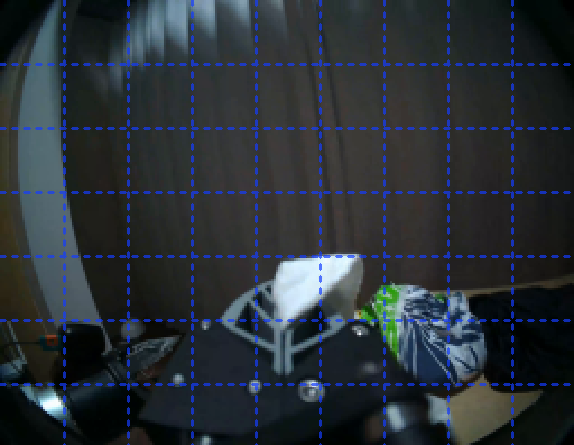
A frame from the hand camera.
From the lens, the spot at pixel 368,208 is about 95.4 cm away.
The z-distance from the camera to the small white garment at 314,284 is 9.4 cm.
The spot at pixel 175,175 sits 137.4 cm from the camera.
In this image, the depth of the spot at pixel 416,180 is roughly 87.3 cm.
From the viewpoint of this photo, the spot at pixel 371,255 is 98.9 cm away.
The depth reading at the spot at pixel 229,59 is 108.8 cm.
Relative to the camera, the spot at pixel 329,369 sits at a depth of 5.7 cm.
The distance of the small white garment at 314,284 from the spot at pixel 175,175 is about 150.2 cm.
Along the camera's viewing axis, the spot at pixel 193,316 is 157.5 cm out.
